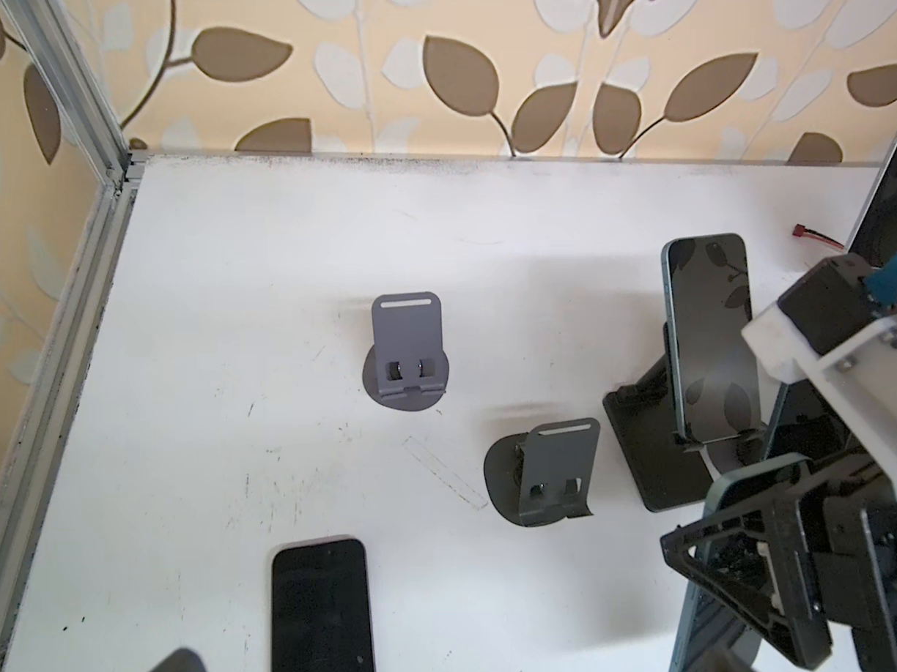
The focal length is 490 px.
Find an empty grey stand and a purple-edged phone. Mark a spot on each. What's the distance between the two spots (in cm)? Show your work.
Empty grey stand: at (406, 355), depth ≈ 41.9 cm
Purple-edged phone: at (323, 662), depth ≈ 34.6 cm
Gap across the image ≈ 21.5 cm
Depth gap = 41.9 − 34.6 = 7.3 cm
Total distance = √(gap across the image² + depth gap²) = √(21.5² + 7.3²) = 22.7 cm
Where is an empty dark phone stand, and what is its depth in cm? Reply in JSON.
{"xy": [552, 472], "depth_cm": 36.4}
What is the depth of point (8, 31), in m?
0.471
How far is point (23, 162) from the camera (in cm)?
48.3
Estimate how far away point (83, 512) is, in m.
0.386
